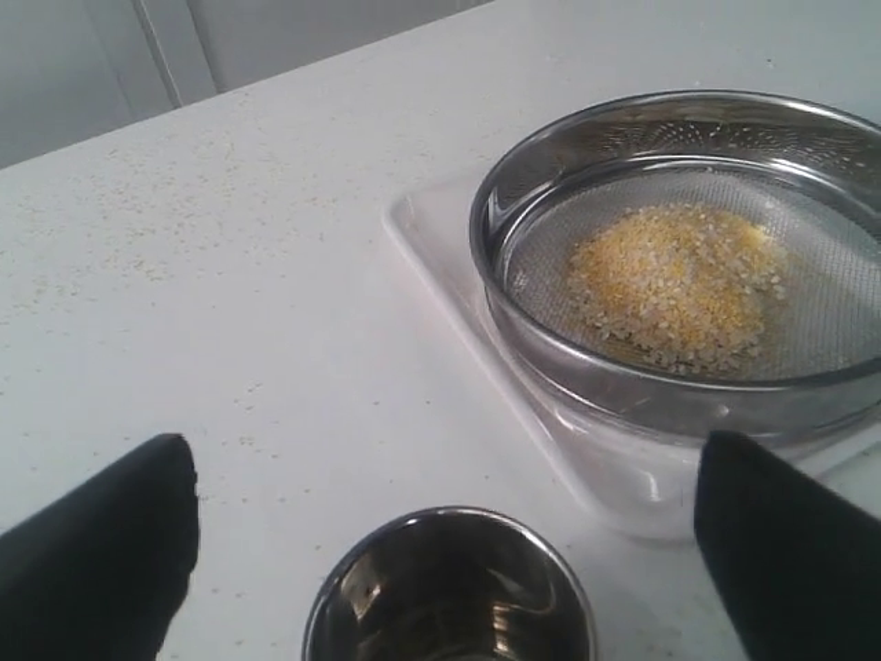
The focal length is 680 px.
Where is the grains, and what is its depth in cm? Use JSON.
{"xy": [673, 282], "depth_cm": 32.0}
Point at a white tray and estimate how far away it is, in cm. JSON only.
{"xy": [454, 262], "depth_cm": 37.4}
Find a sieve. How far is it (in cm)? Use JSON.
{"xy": [660, 391], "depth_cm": 25.1}
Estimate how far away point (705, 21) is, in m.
0.598
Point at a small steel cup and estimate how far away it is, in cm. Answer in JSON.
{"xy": [449, 591], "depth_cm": 19.8}
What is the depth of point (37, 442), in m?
0.314
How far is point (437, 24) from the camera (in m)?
0.652
